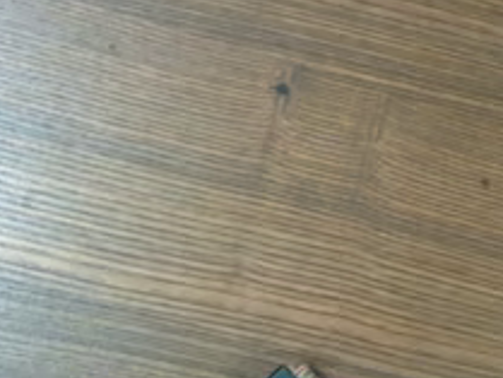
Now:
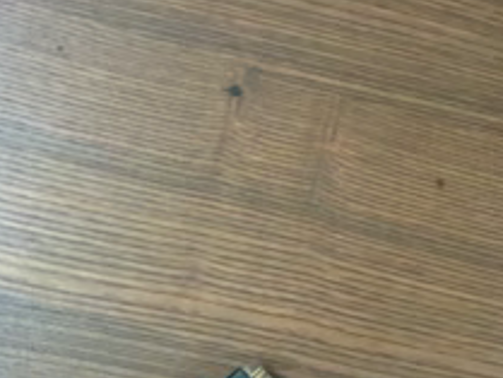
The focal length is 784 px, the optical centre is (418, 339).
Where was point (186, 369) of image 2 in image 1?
[230, 365]
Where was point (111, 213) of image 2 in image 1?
[159, 209]
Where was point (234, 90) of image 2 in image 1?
[281, 88]
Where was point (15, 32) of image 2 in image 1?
[69, 30]
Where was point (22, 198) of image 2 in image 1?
[73, 193]
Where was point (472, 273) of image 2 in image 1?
out of view
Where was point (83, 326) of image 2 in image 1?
[130, 320]
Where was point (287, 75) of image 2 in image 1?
[334, 74]
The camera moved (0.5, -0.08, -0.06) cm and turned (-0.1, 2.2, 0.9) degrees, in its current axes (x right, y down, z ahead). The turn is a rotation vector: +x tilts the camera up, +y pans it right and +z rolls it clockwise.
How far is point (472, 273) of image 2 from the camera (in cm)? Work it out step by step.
In image 1: out of view, so can't triangulate
Depth by eye ≈ 30.7 cm
